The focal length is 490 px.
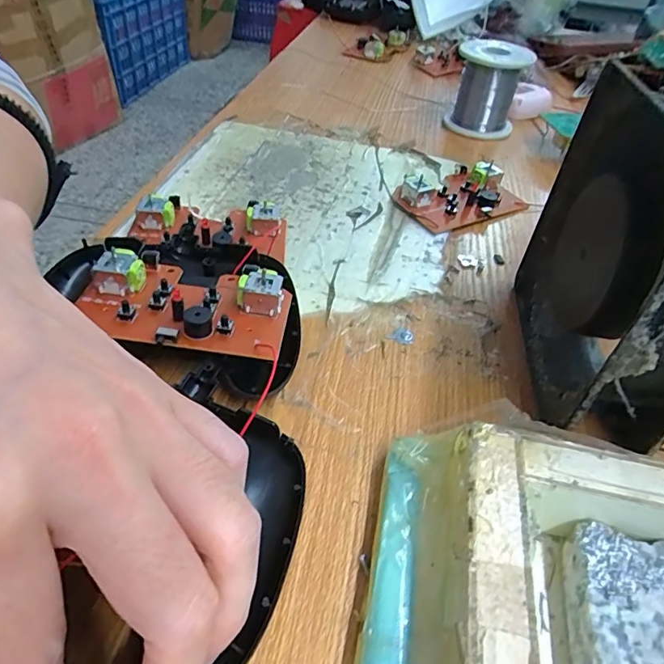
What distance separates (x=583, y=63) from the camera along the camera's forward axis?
1.878 ft

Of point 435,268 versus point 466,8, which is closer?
point 435,268

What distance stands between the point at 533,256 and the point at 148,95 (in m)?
2.55

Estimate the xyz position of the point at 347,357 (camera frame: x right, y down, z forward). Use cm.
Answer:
(0.7, 1.3, 24.0)

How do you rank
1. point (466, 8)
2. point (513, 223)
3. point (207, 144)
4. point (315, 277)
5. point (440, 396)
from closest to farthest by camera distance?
point (440, 396) → point (315, 277) → point (513, 223) → point (207, 144) → point (466, 8)

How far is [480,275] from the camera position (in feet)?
0.98

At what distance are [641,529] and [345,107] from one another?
0.42 m

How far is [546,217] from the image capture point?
0.27 meters

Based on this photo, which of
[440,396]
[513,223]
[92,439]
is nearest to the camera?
[92,439]

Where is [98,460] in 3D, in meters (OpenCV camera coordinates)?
(-0.046, 0.025, 0.096)

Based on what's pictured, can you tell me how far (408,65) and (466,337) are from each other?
443 millimetres

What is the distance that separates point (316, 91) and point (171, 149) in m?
1.75

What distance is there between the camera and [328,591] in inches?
6.46

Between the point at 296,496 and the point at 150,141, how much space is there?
2199mm

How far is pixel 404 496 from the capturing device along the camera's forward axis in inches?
6.86

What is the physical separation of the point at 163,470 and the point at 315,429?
0.336ft

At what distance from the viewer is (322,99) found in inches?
18.40

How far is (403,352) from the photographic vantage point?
0.25 metres

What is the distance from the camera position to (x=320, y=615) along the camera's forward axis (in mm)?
159

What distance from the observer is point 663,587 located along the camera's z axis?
0.15 meters

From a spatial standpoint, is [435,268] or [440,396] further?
[435,268]

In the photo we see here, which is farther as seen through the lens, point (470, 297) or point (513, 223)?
point (513, 223)

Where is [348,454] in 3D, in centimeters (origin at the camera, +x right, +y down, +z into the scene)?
(0.7, 5.0, 20.2)
